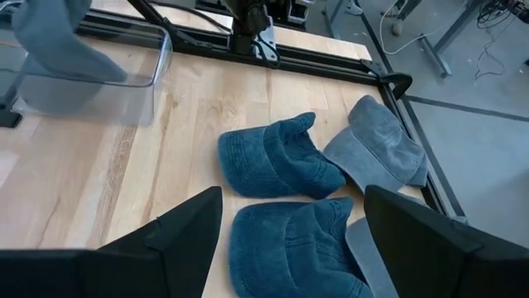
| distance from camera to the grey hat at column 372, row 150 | 49 cm |
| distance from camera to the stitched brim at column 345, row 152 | 48 cm |
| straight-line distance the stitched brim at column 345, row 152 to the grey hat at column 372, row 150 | 5 cm |
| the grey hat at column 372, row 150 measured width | 16 cm |
